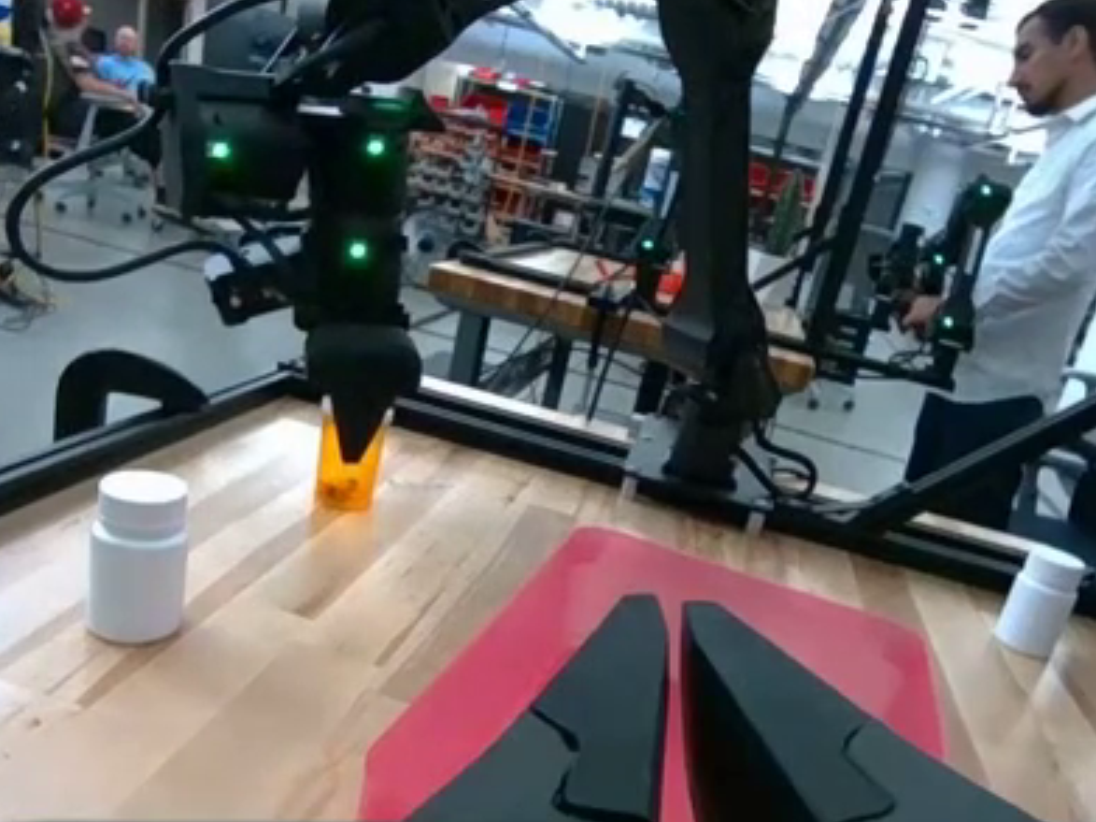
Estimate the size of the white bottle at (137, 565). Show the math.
Physical size ≈ 7.8 cm
Edges: (133, 644), (143, 473)
Size in pixels = √((143 - 133)² + (644 - 473)²) = 171 px
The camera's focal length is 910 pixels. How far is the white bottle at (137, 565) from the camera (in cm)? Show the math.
Depth = focal length × physical size / size in pixels = 910 × 7.8 / 171 = 41.5 cm
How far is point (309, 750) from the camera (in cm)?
37.1
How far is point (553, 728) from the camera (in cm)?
7.3
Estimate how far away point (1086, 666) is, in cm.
63.1
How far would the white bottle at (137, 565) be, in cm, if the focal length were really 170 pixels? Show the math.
Depth = focal length × physical size / size in pixels = 170 × 7.8 / 171 = 7.8 cm
